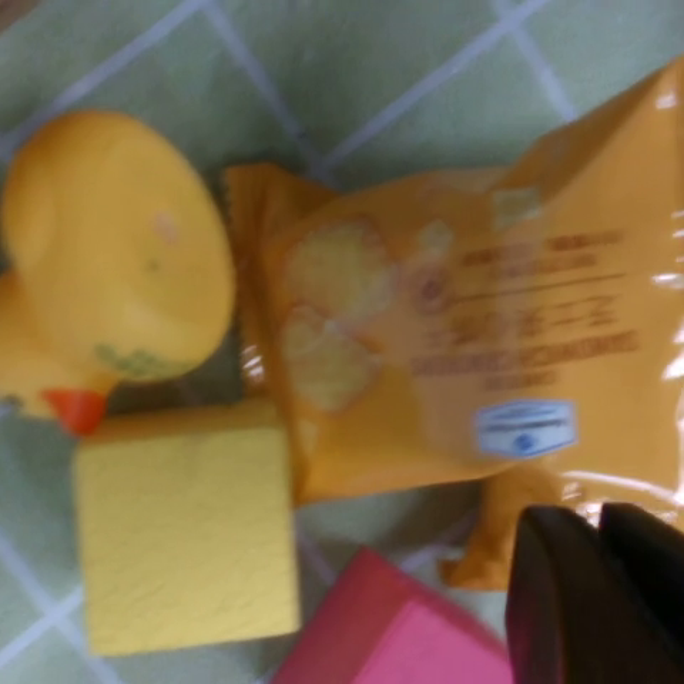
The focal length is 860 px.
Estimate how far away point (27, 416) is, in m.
0.184
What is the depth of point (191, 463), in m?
0.151
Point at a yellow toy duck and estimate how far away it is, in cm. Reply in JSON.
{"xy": [107, 271], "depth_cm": 14.2}
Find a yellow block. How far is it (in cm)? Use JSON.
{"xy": [185, 535], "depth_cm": 15.1}
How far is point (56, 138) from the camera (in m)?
0.144
